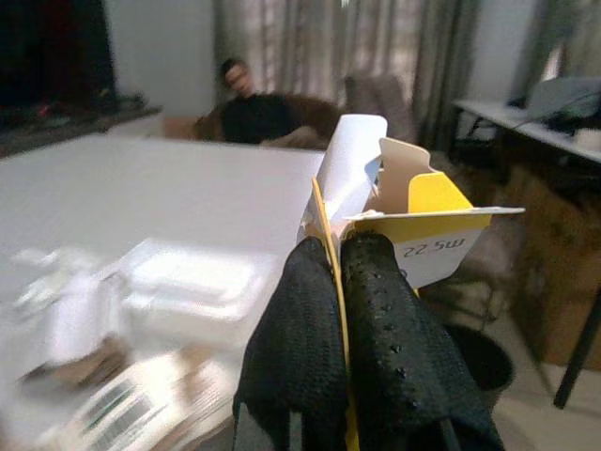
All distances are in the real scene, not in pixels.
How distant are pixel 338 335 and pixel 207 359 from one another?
0.711ft

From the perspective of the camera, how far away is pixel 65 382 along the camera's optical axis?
261 mm

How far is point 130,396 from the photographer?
7.95 inches

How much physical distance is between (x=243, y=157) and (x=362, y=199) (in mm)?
794

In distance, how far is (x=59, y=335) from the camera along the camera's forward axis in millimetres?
272

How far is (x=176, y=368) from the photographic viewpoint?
0.228m

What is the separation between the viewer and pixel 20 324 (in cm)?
31.6

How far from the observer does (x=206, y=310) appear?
31.0cm

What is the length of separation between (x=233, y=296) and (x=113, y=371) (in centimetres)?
10.5

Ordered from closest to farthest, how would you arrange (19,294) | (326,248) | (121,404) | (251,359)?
(251,359)
(326,248)
(121,404)
(19,294)

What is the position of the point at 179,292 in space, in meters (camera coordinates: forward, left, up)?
(0.328, 0.107, -0.057)

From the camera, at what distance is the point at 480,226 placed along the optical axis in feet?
0.375

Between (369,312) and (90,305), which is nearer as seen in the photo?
(369,312)

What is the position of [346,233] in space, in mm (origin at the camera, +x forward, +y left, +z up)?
(91, -10, -2)

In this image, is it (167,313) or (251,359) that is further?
(167,313)

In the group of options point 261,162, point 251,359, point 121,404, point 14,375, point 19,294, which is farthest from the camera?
point 261,162

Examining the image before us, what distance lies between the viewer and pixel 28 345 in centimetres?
29.2

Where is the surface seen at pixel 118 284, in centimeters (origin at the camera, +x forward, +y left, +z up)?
(33.8, 16.5, -5.2)

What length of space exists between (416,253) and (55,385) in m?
0.271

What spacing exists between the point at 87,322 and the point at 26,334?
77 millimetres

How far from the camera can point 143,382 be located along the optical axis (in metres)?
0.210

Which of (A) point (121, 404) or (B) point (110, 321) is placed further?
(B) point (110, 321)
